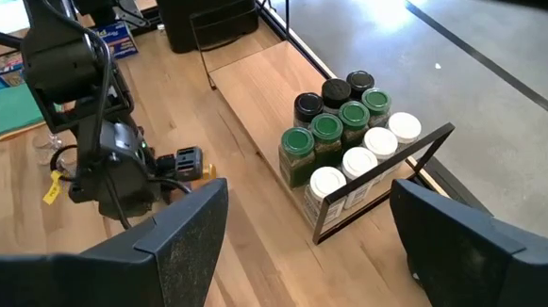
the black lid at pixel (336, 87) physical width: 1.6 inches
